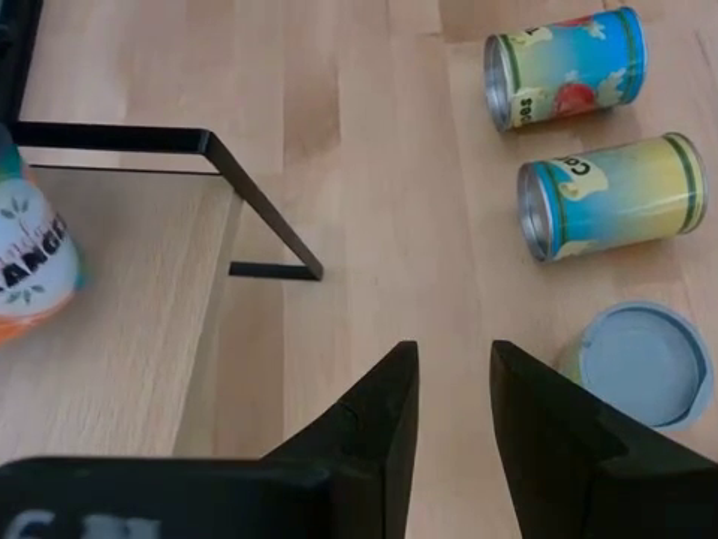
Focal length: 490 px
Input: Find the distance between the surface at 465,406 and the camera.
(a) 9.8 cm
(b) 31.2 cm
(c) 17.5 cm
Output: b
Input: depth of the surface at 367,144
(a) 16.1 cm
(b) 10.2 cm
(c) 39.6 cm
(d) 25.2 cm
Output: c
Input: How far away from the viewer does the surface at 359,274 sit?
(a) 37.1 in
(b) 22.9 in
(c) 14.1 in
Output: c
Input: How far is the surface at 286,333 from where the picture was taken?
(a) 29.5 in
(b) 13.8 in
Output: b
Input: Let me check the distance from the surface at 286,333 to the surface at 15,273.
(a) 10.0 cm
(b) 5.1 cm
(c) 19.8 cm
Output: c
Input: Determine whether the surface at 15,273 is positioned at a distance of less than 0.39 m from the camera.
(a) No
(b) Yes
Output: b
